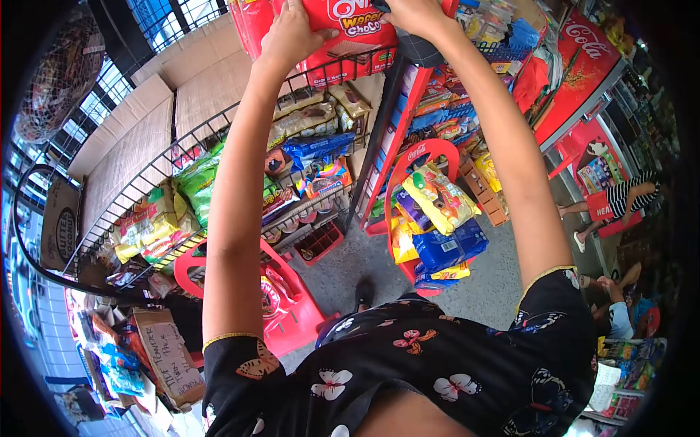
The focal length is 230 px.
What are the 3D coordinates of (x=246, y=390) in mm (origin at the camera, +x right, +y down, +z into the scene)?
(-85, 147, 132)

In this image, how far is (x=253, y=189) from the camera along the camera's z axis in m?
0.224

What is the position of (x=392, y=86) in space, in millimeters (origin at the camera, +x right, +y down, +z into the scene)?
(94, -270, 399)

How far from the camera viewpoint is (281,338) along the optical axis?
842 mm

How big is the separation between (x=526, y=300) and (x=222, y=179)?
1.104 feet

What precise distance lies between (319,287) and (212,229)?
120.8 cm

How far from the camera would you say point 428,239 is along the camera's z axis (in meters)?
0.660

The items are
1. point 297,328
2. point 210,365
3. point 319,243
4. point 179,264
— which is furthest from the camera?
point 319,243

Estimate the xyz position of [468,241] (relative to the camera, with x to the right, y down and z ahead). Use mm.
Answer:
(391, 79, 646)

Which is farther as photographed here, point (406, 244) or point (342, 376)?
point (406, 244)

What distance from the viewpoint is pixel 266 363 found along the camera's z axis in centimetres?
16.6

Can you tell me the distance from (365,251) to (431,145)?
847 millimetres

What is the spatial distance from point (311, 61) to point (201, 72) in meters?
0.344

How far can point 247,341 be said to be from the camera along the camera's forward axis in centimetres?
16.7

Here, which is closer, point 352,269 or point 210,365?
point 210,365

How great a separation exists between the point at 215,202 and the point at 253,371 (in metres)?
0.173

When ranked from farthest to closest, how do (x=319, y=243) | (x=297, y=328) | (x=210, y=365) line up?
(x=319, y=243)
(x=297, y=328)
(x=210, y=365)

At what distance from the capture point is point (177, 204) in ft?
1.429

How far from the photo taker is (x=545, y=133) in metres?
0.959

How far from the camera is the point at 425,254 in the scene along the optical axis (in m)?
0.650

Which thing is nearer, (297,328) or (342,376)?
(342,376)

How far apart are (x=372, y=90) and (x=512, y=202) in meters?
0.409

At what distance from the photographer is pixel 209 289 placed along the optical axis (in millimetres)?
188
